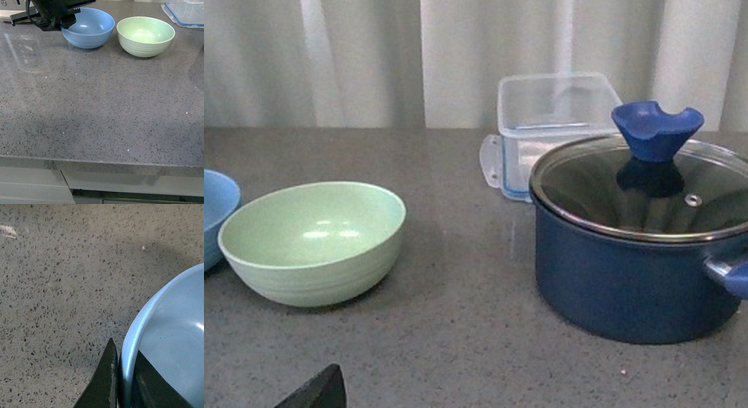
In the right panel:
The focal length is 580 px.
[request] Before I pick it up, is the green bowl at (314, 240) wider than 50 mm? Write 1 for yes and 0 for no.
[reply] 1
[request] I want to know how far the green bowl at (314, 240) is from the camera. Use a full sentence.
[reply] From where the picture was taken, the green bowl at (314, 240) is about 0.488 m away.
